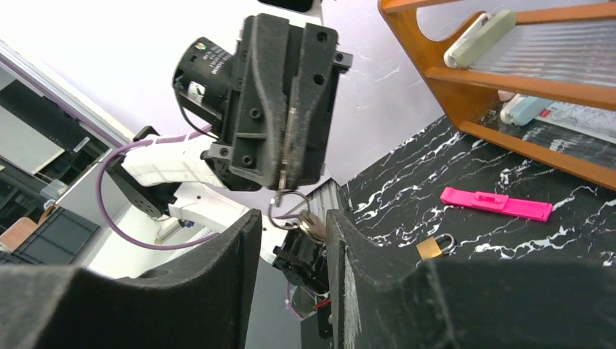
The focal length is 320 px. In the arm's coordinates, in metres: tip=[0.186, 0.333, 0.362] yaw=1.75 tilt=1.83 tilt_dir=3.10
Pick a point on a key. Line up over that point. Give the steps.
Key: pixel (311, 227)
Where the gripper would land: (291, 215)
Offset right in the picture ≈ -0.152 m, after correcting for the viewing angle (in raw pixels, the point is right of the landing spot)
Offset up in the picture ≈ 0.313 m, after correcting for the viewing angle (in raw pixels, the point is below the landing spot)
Picture right, in the arm's axes = (cos(yaw), sin(yaw)) = (cos(1.75), sin(1.75)) = (-0.178, 0.984)
Picture up, in the arm's axes = (-sin(yaw), cos(yaw)) = (-0.984, -0.178)
Move = offset right * picture right + offset up * picture up = -0.152 * (-0.178, 0.984) + 0.313 * (-0.984, -0.178) = (-0.281, -0.205) m
Goal = tip + move = (0.186, 0.333) + (-0.281, -0.205) = (-0.095, 0.128) m
Length of the move = sqrt((-0.281)^2 + (-0.205)^2) = 0.348 m
Already lined up (within 0.02 m)? 0.348 >= 0.02, so no
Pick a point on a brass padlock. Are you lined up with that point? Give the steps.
Brass padlock: pixel (428, 247)
Where the gripper would land: (291, 215)
Offset right in the picture ≈ -0.004 m
Offset up in the picture ≈ 0.248 m, after correcting for the viewing angle (in raw pixels, the point is below the landing spot)
Picture right, in the arm's axes = (cos(yaw), sin(yaw)) = (cos(1.75), sin(1.75)) = (-0.178, 0.984)
Picture up, in the arm's axes = (-sin(yaw), cos(yaw)) = (-0.984, -0.178)
Move = offset right * picture right + offset up * picture up = -0.004 * (-0.178, 0.984) + 0.248 * (-0.984, -0.178) = (-0.243, -0.048) m
Goal = tip + move = (0.186, 0.333) + (-0.243, -0.048) = (-0.057, 0.285) m
Length of the move = sqrt((-0.243)^2 + (-0.048)^2) = 0.248 m
Lined up (within 0.02 m)? 0.248 >= 0.02, so no
